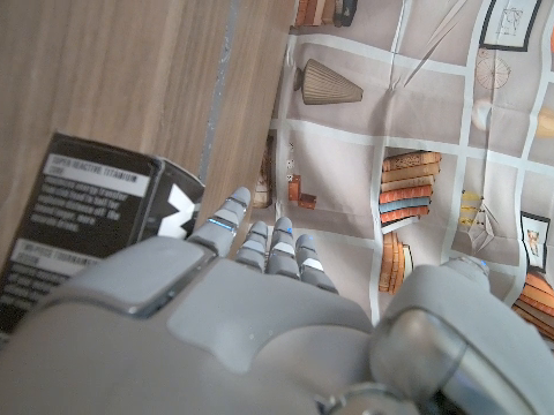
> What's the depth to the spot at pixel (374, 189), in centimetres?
50
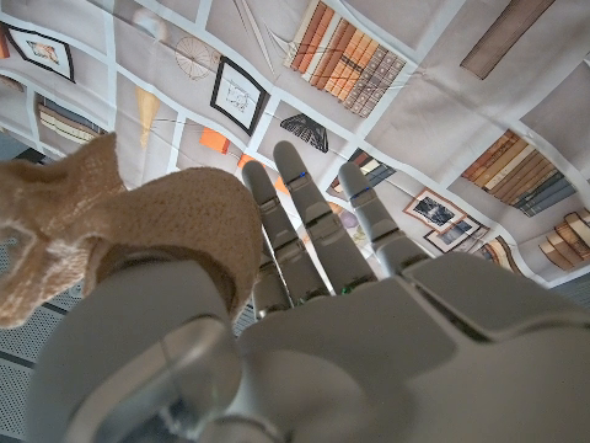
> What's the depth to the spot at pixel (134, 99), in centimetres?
58
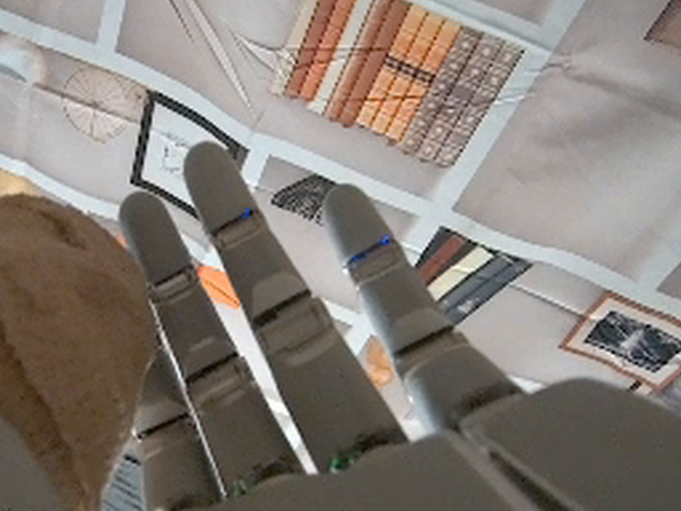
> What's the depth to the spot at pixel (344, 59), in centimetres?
56
